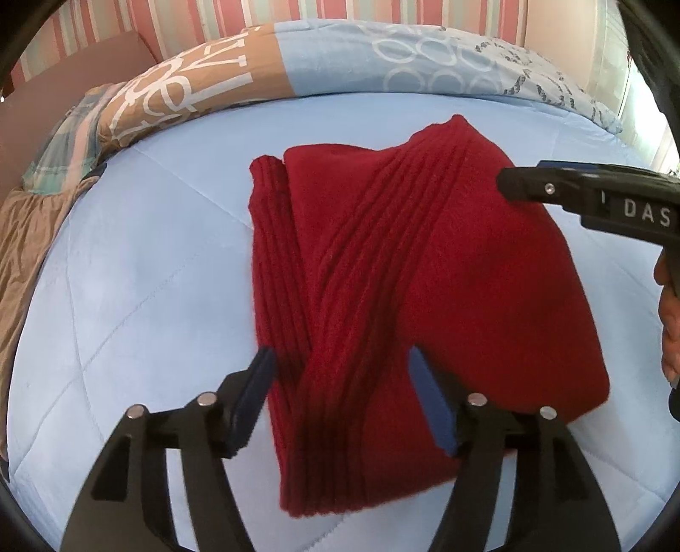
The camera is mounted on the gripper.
Work out how much farther the spot at pixel (295, 358) lies from the camera than the spot at pixel (202, 478) does.
Approx. 8.3 centimetres.
When you look at this picture and think about how far things are from the camera, which would you say is nearer, the spot at pixel (254, 375) or the spot at pixel (331, 164)?
The spot at pixel (254, 375).
which is deeper the spot at pixel (165, 338) or the spot at pixel (443, 209)
The spot at pixel (165, 338).
How far does the camera sit from the spot at pixel (227, 325)?
Approx. 18.7 centimetres.
Report the point-to-point distance between the spot at pixel (227, 325) and the spot at pixel (202, 478).
Approx. 15.6 centimetres.
Judging from the image, how far is the spot at pixel (295, 358) from the spot at pixel (254, 375)?
Approx. 3.6 centimetres.
